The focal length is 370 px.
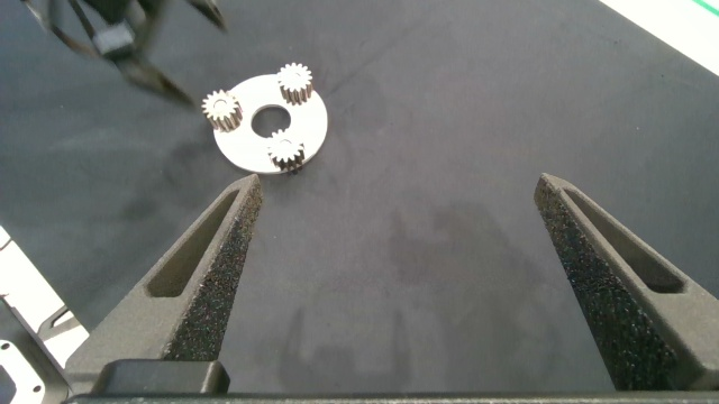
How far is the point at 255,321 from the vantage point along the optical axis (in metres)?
0.377

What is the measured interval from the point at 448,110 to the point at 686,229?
31.9 cm

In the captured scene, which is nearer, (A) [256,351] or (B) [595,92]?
(A) [256,351]

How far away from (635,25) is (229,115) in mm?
601

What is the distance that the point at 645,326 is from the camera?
0.074 meters

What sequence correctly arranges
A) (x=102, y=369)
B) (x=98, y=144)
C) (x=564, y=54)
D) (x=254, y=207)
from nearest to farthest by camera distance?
1. (x=102, y=369)
2. (x=254, y=207)
3. (x=98, y=144)
4. (x=564, y=54)

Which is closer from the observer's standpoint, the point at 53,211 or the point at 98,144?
the point at 53,211

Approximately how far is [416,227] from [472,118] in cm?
16.8

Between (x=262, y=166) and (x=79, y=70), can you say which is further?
(x=79, y=70)

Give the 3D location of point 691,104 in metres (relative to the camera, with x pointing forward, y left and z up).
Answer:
(0.499, -0.450, 0.135)

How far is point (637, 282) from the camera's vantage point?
7.9cm

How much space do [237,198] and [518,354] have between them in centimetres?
37.0

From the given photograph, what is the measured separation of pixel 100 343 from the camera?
67 millimetres

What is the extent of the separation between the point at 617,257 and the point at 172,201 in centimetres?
43.3

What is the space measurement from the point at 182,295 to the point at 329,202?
0.348 metres

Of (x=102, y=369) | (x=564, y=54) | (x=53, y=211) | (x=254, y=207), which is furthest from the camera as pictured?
(x=564, y=54)

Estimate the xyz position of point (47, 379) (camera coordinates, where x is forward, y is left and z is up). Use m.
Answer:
(0.388, 0.339, -0.190)

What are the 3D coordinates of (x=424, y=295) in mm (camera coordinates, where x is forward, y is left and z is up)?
(394, -64, -101)

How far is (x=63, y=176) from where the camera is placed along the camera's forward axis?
1.379 feet

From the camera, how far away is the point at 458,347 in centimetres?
37.7

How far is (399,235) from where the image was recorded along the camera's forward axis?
1.362ft

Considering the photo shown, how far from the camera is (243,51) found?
492mm

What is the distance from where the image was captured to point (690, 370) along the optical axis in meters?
0.064
